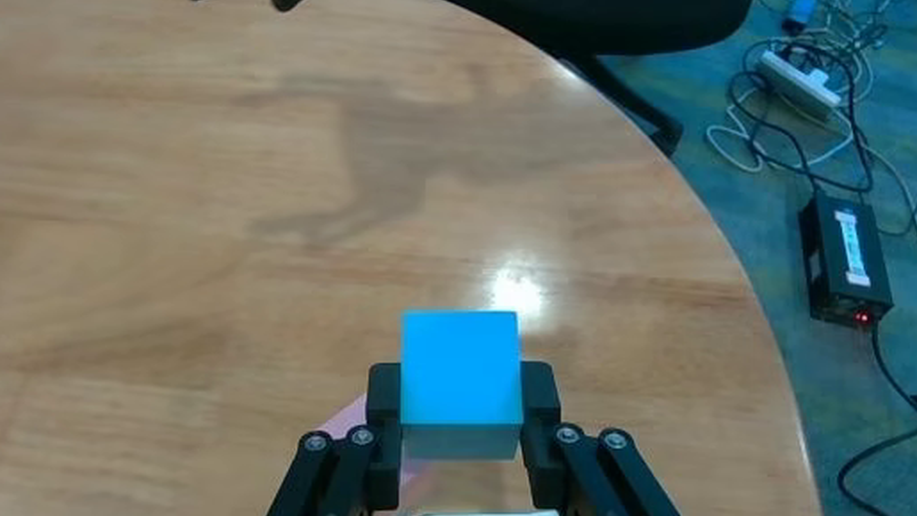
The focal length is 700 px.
Measure the width of the blue block located at (463, 413) from the image.
Options: 0.028 m | 0.051 m
0.028 m
Distance of the blue block located at (463, 413) from the lens?
Options: 0.094 m | 0.290 m | 0.165 m | 0.053 m
0.165 m
